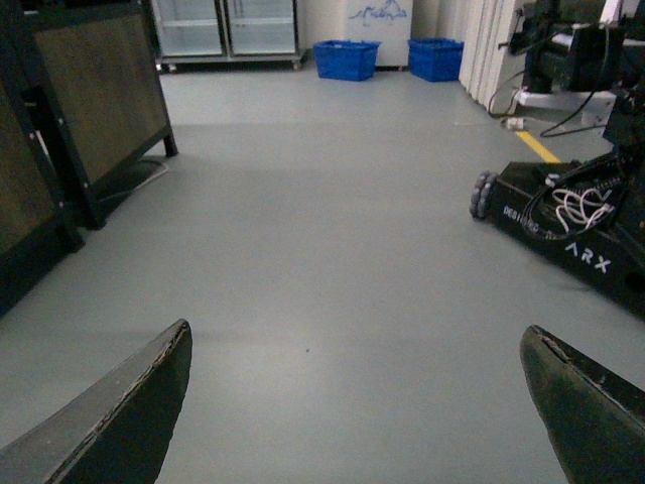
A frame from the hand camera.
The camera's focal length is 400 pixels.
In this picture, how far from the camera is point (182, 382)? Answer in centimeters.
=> 9.3cm.
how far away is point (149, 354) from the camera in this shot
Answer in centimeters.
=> 8.2cm.
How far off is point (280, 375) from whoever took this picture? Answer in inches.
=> 30.3in.
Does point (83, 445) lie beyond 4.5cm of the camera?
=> Yes.
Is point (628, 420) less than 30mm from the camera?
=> No.
